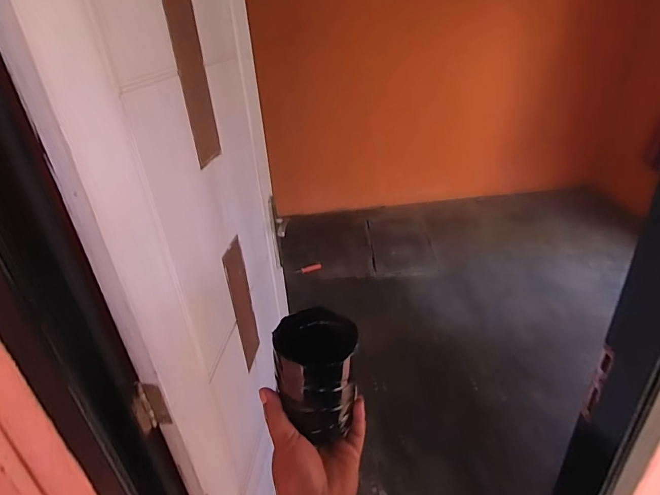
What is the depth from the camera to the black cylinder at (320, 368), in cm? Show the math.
Edge pixels: (316, 307), (316, 446)
True size across the view ~ 14.5 cm
Size in pixels = 446 - 307 = 139 px
Focal length ~ 410 px
Distance from the camera = focal length * true size / size in pixels = 410 * 14.5 / 139 = 42.8 cm
